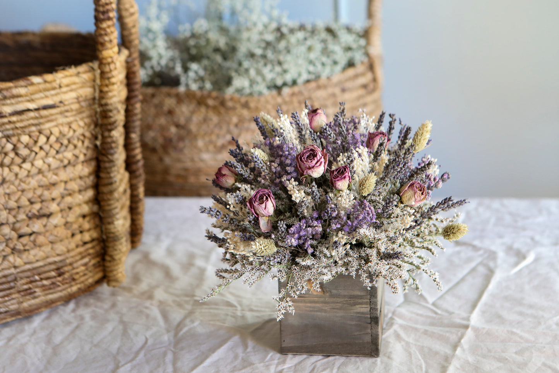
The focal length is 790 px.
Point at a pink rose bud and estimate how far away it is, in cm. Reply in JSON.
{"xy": [262, 207], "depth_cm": 91.9}
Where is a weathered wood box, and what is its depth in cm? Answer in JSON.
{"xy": [335, 321], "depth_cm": 100.8}
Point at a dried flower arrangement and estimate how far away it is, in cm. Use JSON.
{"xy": [330, 203], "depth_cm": 94.1}
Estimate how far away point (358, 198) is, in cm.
95.6
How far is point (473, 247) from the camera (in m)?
1.293
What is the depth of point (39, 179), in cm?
110.4
